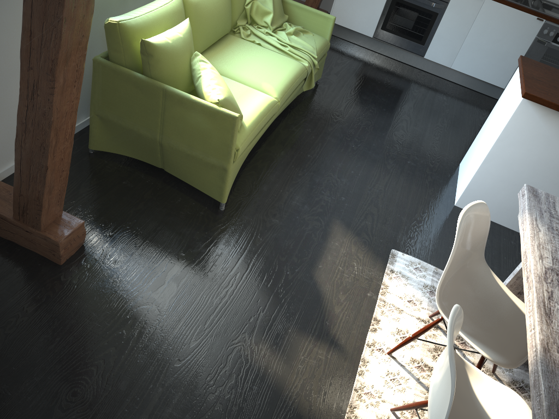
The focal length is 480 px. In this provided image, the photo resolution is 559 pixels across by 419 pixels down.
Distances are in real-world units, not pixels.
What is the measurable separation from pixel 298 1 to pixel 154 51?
3.57 metres

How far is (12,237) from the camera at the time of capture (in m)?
2.23

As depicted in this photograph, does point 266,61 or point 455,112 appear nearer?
point 266,61

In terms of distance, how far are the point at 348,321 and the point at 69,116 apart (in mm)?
1566

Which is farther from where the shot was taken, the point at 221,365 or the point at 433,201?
the point at 433,201

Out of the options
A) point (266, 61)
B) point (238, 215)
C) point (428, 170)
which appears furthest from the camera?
point (428, 170)

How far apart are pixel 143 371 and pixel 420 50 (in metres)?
4.44

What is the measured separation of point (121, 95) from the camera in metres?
2.59

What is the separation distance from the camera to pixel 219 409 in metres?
1.91

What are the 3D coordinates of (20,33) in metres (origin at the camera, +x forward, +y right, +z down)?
(2.26, -1.21, -0.82)

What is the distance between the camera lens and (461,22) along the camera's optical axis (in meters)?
4.84

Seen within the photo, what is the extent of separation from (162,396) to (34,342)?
56 cm

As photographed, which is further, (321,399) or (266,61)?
(266,61)

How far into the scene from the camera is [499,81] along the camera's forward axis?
198 inches

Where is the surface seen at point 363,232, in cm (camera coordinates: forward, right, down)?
(295, 51, 14)

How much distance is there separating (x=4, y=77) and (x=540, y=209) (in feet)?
8.27

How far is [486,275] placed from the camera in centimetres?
224

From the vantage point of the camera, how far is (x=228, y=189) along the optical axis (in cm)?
271

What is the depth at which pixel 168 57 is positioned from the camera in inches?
98.3

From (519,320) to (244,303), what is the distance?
1232 millimetres

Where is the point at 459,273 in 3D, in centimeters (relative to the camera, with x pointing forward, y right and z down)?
(219, 82, 29)

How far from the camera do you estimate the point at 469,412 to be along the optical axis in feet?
5.61

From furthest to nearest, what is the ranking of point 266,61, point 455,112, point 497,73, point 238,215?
point 497,73 → point 455,112 → point 266,61 → point 238,215
